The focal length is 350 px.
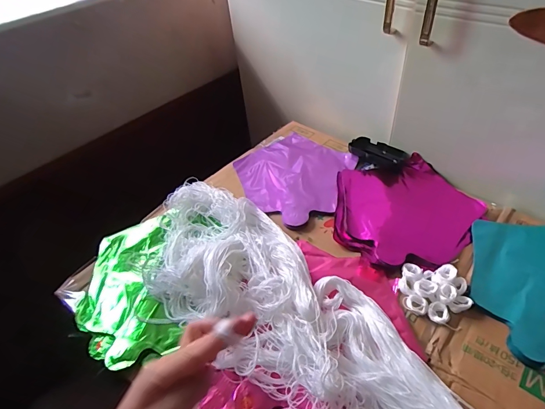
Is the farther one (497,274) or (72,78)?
(72,78)

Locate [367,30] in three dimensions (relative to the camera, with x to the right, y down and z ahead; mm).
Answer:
(193, -353, 706)

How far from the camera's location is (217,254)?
0.477 m

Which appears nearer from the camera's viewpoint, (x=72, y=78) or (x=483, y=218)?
(x=483, y=218)

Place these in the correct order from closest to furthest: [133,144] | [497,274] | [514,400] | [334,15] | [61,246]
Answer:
[514,400] → [497,274] → [334,15] → [61,246] → [133,144]

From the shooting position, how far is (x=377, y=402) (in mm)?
389

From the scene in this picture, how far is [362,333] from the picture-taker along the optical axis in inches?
16.87

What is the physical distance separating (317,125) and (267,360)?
596 mm

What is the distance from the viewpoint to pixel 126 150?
97.8 cm

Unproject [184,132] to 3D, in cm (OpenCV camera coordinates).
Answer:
(-28.2, -23.3, 114.7)

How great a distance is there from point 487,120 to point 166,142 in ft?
2.808

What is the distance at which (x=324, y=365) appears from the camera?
385 mm

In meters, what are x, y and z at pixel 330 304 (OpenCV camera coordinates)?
(0.077, 0.131, 0.458)

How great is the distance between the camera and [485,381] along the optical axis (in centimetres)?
39.6

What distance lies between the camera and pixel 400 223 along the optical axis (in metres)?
0.580

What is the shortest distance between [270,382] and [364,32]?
665 mm

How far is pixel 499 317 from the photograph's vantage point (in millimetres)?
447

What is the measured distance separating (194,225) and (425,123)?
468 mm

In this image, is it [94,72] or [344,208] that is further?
[94,72]

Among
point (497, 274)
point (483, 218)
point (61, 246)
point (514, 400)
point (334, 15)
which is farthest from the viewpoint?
point (61, 246)

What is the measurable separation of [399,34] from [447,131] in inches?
7.94

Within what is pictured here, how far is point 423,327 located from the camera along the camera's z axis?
1.477ft

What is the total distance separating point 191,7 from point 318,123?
503 mm
